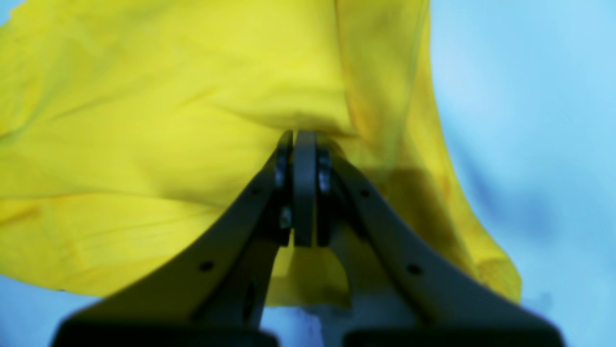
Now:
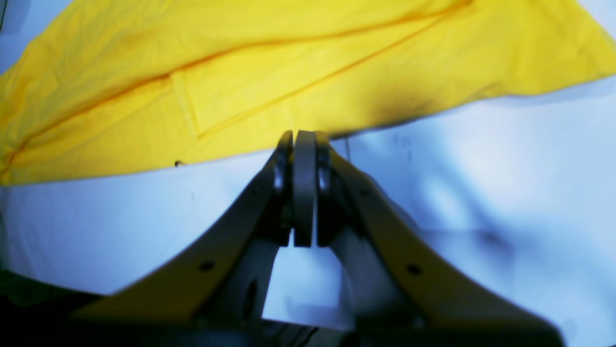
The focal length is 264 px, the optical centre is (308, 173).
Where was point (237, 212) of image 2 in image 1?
on the gripper
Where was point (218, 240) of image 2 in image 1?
on the gripper
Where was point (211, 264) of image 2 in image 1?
on the gripper
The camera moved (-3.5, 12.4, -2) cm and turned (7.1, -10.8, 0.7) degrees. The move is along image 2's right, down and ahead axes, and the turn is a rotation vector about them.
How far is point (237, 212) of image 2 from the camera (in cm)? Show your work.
Match in image 1: it moves with the camera, so can't triangulate
Depth ≈ 7.5 cm
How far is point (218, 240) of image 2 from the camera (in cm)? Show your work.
Match in image 1: it moves with the camera, so can't triangulate
Depth ≈ 6.5 cm
